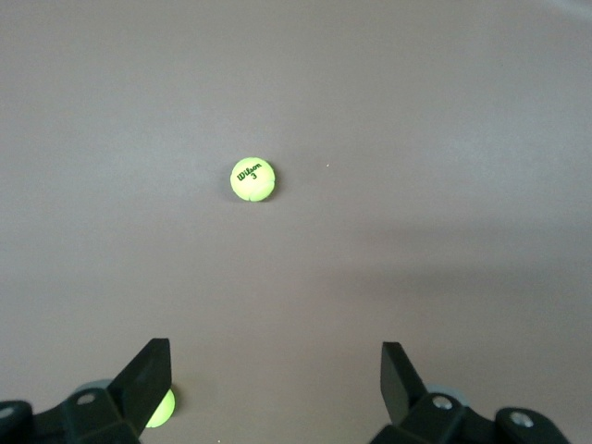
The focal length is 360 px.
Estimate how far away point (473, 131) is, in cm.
58.4
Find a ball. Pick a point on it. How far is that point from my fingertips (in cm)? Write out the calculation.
Where the fingertips would meet: pixel (276, 361), depth ≈ 16.4 cm
Ball: pixel (253, 176), depth ≈ 53.8 cm
Ahead = object depth - fingertip depth = 53.8 - 16.4 = 37.4 cm
Right of the fingertips ≈ -5.7 cm
Down from the fingertips ≈ -13.7 cm
Total distance = sqrt(ahead^2 + right^2 + down^2) = sqrt(37.4^2 + (-5.7)^2 + (-13.7)^2) = 40.2 cm
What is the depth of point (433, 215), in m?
0.599
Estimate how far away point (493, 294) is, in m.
0.611
